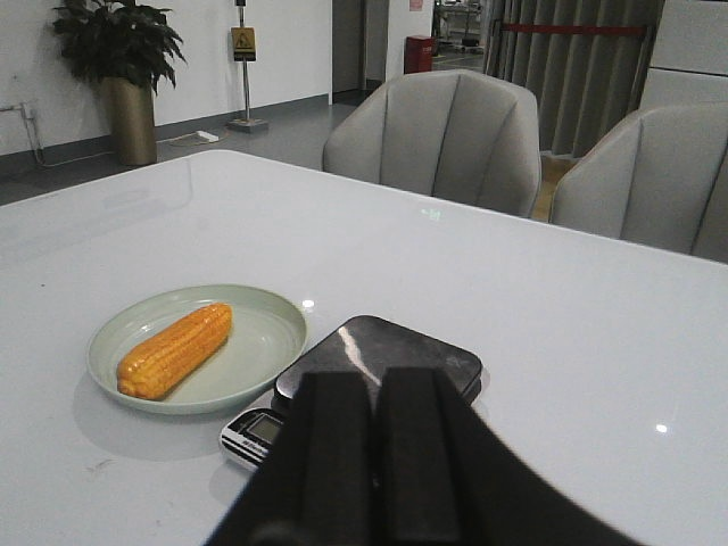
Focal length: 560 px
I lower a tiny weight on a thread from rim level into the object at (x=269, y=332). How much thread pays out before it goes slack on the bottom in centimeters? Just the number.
2.2
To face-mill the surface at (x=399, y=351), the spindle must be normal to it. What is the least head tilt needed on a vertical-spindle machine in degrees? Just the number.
0
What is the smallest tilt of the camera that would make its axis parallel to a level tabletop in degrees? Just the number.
27
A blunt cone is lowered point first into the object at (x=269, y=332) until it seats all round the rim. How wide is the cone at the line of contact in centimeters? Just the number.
19.1
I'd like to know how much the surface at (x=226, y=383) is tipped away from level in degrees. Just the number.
2
